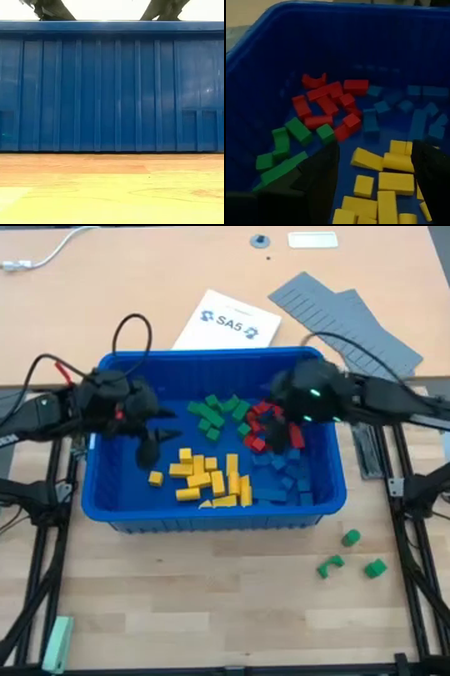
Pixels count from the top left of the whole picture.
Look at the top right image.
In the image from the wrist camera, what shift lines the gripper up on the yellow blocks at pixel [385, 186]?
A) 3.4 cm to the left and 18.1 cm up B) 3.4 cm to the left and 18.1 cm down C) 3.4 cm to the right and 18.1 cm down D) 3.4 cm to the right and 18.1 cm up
C) 3.4 cm to the right and 18.1 cm down
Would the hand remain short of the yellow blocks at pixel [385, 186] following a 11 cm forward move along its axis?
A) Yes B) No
A) Yes
